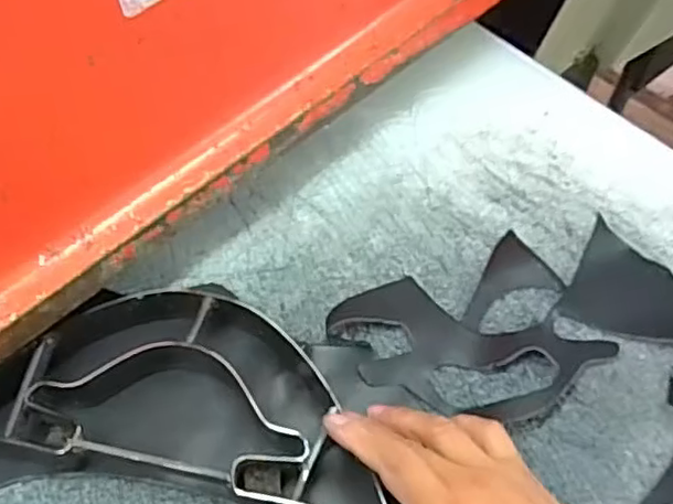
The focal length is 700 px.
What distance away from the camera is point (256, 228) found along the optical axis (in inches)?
19.19

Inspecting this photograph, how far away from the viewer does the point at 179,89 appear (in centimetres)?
39.0

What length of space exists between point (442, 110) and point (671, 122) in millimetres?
1477

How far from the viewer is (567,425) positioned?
16.11 inches

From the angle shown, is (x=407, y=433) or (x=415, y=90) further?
(x=415, y=90)

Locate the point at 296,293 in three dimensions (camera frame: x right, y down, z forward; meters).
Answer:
(-0.027, 0.029, 0.458)

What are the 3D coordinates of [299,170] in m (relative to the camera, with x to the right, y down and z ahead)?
(-0.028, -0.055, 0.520)

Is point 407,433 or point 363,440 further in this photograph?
point 407,433

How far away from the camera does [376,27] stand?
0.486 meters

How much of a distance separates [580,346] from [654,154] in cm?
16.6

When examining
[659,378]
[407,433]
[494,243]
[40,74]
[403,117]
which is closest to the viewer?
[40,74]

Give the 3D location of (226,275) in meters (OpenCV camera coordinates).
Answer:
(-0.074, 0.017, 0.465)

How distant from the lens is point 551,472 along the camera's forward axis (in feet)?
1.290

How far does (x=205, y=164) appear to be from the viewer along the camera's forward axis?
42.8cm

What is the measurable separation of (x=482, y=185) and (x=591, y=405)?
17.3 centimetres

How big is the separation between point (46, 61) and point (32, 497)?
234 mm

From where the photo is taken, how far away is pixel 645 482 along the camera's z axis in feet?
1.278

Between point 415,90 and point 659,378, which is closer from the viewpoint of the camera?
point 659,378

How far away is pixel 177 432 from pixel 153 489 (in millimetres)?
36

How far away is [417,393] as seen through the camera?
1.365ft

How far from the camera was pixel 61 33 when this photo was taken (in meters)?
0.321

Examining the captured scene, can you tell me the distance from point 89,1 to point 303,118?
6.48 inches

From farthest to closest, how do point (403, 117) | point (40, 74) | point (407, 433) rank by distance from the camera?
1. point (403, 117)
2. point (407, 433)
3. point (40, 74)
